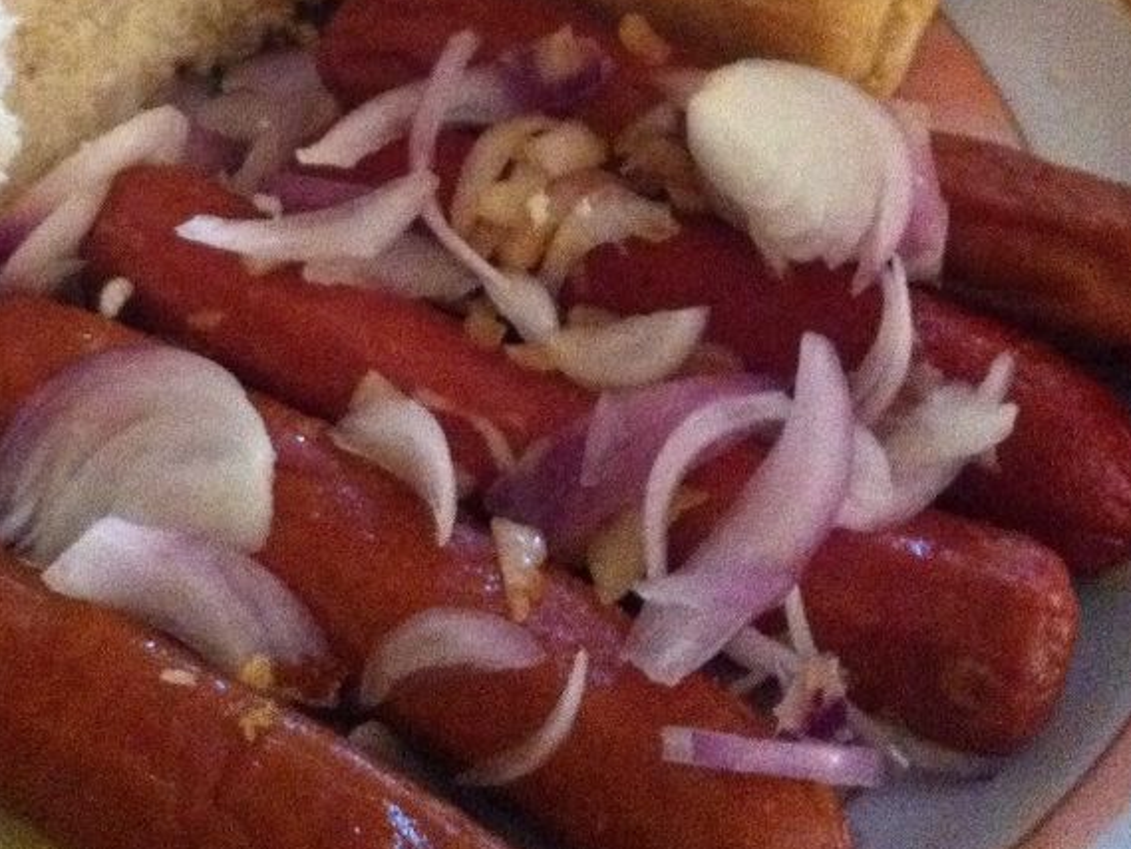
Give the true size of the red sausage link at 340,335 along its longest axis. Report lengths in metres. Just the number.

0.105

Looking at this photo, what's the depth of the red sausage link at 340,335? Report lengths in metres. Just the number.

0.362

